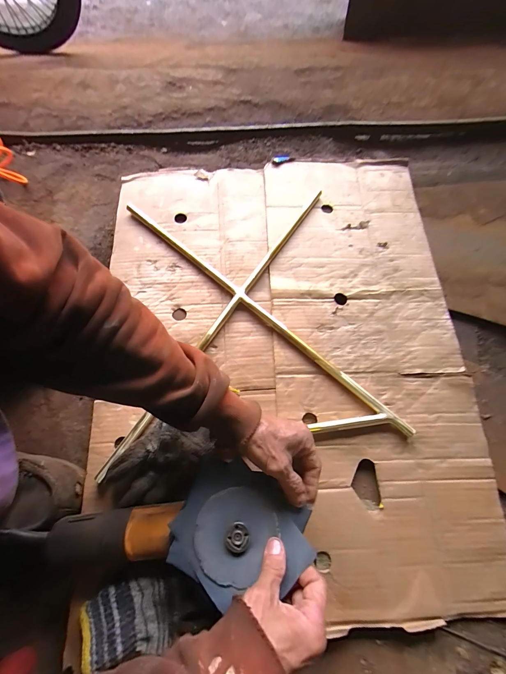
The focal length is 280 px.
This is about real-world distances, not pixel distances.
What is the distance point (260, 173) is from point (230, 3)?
3.563 ft

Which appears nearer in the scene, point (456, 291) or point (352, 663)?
point (352, 663)

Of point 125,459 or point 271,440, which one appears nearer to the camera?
point 271,440

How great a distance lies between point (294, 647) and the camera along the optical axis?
0.788ft

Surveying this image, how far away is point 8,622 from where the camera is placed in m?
0.393

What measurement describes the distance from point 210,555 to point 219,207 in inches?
23.34

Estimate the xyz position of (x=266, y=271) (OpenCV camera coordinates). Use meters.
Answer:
(0.026, -0.129, 0.551)

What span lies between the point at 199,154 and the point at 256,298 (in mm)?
436

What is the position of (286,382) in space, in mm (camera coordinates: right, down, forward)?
(58, 77, 478)

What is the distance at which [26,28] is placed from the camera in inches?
32.89

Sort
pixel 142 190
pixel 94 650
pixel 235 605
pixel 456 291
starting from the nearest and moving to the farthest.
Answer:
pixel 235 605 → pixel 94 650 → pixel 456 291 → pixel 142 190

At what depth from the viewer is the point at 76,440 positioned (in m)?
0.476

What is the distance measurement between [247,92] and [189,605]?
113.7 cm

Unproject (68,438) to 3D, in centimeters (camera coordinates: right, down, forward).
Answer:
(-31.4, 17.2, 47.7)

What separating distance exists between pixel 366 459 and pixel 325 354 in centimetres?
17.8

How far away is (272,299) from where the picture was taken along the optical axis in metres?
0.530

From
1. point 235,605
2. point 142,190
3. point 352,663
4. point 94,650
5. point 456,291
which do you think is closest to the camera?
point 235,605

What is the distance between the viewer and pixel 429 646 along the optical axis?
0.374 metres

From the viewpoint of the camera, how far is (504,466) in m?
0.439

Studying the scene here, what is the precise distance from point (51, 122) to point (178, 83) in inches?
14.02

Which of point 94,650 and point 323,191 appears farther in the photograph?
point 323,191

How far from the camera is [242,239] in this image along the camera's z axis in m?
0.573

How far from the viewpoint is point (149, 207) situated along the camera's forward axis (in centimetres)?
59.1
